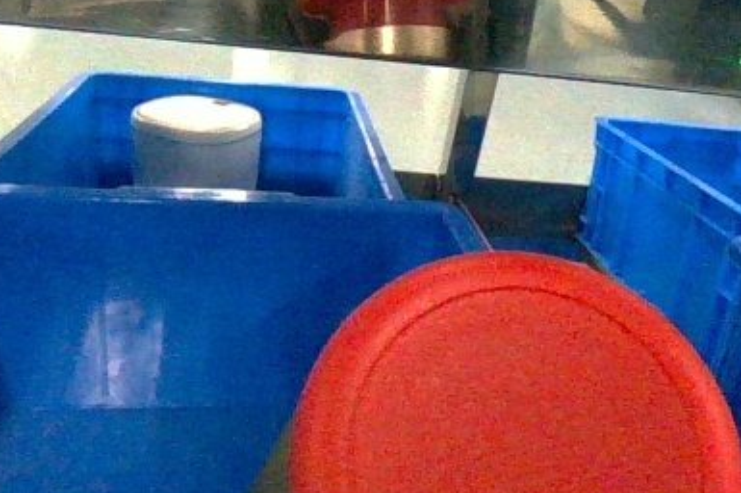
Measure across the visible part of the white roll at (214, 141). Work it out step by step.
Actual size ≈ 13.7 cm
Endpoints: (133, 140), (260, 143)
Size in pixels = √((260 − 133)² + (143 − 140)²) = 127 px
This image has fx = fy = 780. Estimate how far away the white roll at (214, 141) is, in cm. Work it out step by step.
Distance = focal length × actual size ÷ size in pixels = 780 × 13.7 ÷ 127 = 84.1 cm
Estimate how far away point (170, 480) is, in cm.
51.8
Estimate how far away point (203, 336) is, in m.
0.568
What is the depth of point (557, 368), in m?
0.066
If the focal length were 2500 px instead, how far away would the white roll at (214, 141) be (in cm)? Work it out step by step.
Distance = focal length × actual size ÷ size in pixels = 2500 × 13.7 ÷ 127 = 269.7 cm
